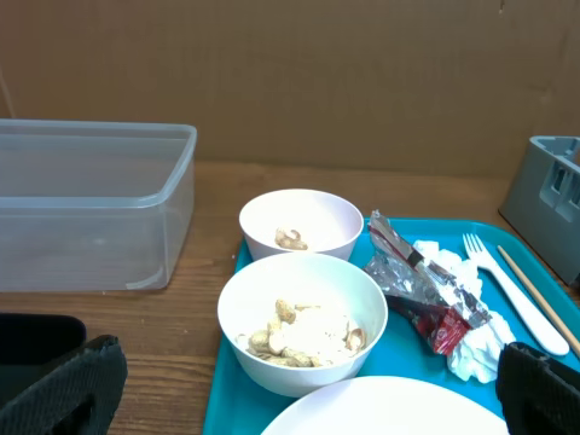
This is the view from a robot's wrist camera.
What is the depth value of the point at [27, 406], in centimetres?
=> Maybe 6.6cm.
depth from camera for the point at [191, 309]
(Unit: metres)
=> I'd say 0.337m.
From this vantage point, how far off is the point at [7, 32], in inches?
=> Estimated at 21.7in.
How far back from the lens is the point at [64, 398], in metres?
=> Roughly 0.075m.
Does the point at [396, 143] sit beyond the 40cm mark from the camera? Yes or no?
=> yes
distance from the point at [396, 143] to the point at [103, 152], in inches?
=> 15.7in
